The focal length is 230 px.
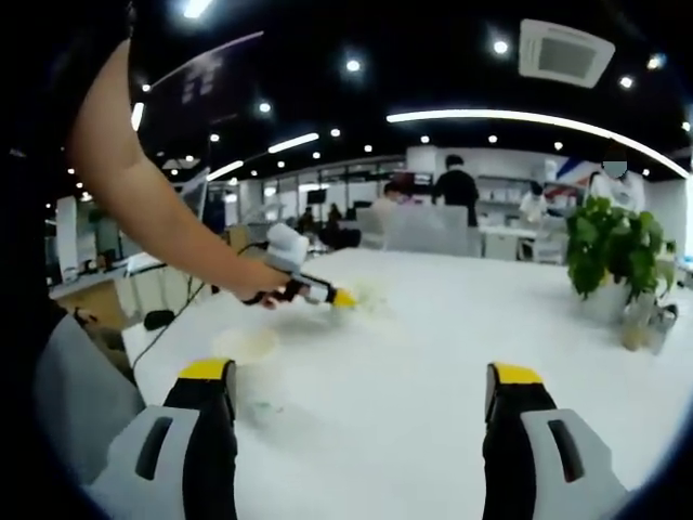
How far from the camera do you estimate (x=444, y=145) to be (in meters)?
4.516

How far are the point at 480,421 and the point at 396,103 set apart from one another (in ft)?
13.173

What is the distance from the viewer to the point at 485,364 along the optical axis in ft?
0.972

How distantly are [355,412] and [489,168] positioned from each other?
5328 millimetres

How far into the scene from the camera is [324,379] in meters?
0.297

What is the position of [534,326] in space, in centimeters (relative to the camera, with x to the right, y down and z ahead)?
(38.1, 13.5, 37.5)

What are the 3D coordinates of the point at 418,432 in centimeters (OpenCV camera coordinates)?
(6.7, 18.6, 19.7)

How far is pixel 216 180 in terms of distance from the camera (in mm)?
4846

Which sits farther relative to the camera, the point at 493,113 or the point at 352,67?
the point at 493,113

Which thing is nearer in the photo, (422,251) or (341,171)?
(422,251)

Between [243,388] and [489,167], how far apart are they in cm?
540.9

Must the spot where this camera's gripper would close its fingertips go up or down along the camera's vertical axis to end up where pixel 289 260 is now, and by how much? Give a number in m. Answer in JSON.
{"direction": "up", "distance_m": 0.061}

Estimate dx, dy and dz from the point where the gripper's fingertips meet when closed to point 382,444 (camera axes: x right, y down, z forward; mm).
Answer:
(15, 134, 57)

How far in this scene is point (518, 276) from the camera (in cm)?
71.7

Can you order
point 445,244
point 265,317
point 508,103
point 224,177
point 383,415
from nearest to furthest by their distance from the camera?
1. point 383,415
2. point 265,317
3. point 445,244
4. point 508,103
5. point 224,177

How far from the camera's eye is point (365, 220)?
104.04 inches

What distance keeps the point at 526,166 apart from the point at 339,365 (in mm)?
5413

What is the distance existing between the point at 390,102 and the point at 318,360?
388.5cm

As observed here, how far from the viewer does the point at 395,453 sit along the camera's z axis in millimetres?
172

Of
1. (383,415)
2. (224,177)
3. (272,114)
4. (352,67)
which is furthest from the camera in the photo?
(224,177)

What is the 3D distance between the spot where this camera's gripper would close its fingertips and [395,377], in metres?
0.204

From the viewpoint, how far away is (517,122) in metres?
3.167

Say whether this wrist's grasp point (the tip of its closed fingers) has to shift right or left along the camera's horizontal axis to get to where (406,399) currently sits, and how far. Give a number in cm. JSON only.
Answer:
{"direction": "right", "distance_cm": 5.1}

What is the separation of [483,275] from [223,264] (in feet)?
2.623

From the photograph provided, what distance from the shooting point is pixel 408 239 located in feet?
3.929

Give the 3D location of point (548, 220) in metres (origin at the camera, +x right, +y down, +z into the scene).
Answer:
(2.180, -0.498, 1.921)

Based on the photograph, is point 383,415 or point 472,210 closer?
point 383,415
